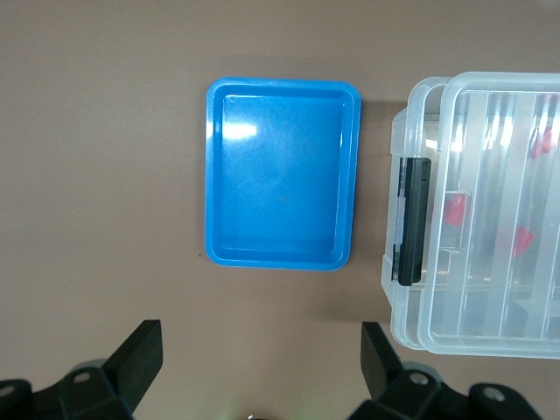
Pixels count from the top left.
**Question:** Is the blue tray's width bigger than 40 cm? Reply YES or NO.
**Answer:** NO

